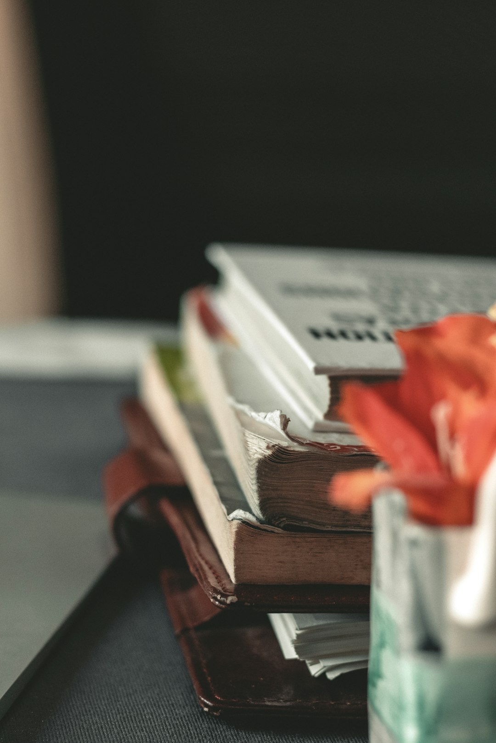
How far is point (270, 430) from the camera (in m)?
0.900
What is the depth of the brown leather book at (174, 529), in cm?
92.7
